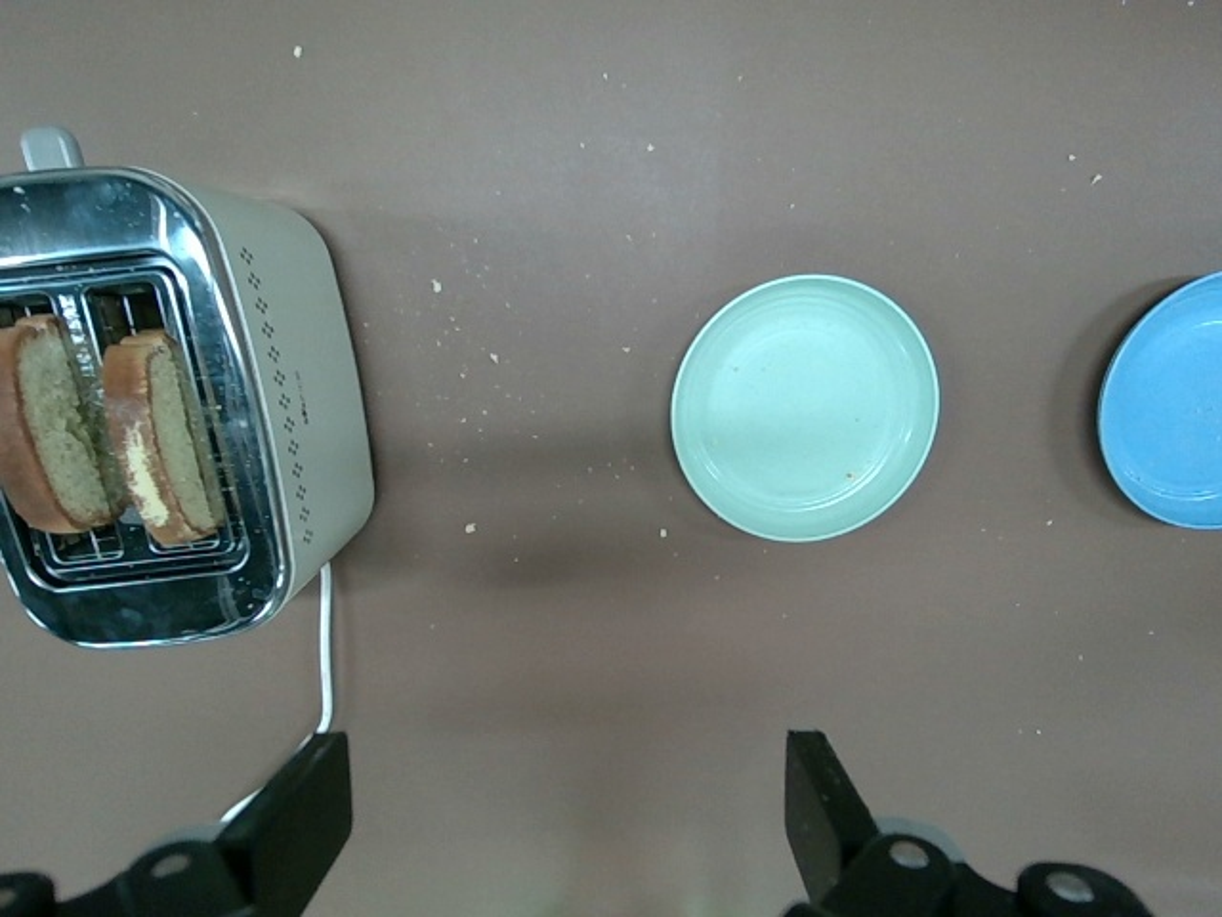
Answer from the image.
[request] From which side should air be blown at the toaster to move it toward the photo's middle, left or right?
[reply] left
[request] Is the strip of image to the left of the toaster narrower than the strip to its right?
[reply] yes
